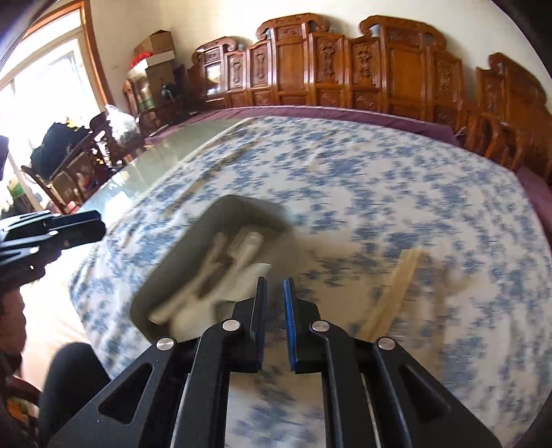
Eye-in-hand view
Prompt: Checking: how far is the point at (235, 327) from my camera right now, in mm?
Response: Around 76 millimeters.

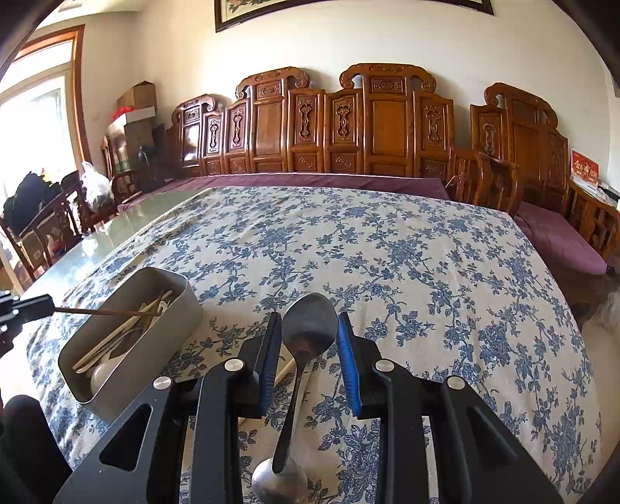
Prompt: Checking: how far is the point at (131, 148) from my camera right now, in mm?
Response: Around 1394 millimeters.

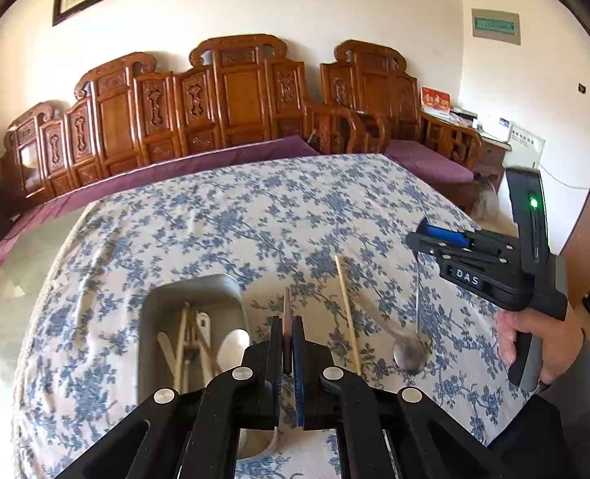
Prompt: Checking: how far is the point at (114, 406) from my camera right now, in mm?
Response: Around 186 millimeters.

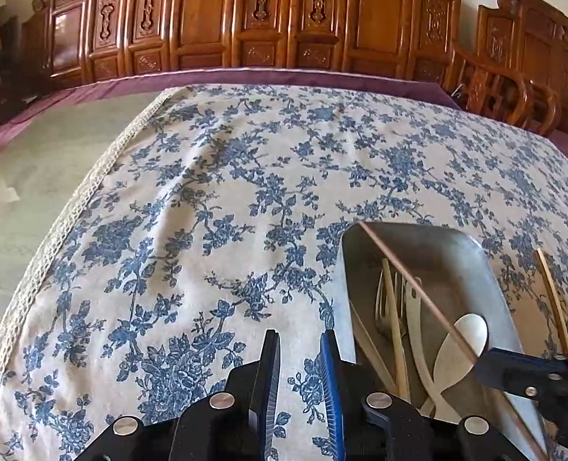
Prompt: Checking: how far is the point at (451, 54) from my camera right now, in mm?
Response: Around 1059 millimeters.

